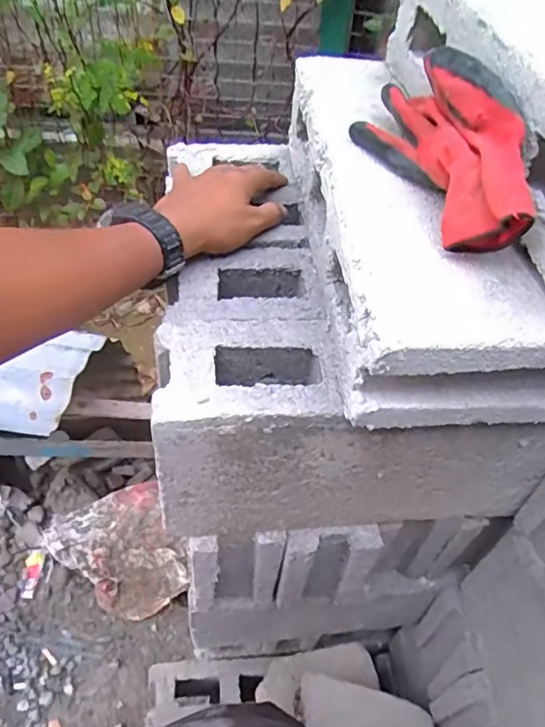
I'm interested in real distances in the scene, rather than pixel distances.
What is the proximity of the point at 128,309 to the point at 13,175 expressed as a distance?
53.8 centimetres

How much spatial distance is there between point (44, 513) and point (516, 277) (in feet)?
4.52

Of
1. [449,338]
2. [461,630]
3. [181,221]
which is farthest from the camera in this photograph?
[461,630]

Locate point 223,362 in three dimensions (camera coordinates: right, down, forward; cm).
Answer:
(-4.0, -0.1, 44.0)

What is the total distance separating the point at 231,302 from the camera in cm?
46.2

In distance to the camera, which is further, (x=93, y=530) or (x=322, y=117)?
(x=93, y=530)

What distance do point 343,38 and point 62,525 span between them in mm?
1426

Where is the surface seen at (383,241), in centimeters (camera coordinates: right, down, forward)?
(7.7, -8.4, 36.8)

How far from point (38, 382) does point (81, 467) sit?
1.892 feet

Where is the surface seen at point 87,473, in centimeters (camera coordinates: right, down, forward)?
(-52.3, 30.9, 151.3)

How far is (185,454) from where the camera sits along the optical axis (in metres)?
0.41

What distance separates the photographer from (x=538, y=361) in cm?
33.9

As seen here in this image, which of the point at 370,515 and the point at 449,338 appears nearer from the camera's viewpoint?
the point at 449,338

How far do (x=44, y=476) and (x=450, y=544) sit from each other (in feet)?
3.98

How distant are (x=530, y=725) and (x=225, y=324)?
0.51 meters

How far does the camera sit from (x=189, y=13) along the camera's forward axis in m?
1.35

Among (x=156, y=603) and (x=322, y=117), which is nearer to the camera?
(x=322, y=117)

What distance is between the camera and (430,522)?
569mm

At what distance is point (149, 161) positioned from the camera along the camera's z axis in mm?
1730

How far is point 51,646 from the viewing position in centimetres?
124.1

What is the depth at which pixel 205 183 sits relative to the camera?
0.49m

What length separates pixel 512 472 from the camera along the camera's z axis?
1.604 ft

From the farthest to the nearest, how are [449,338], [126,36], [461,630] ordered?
[126,36]
[461,630]
[449,338]
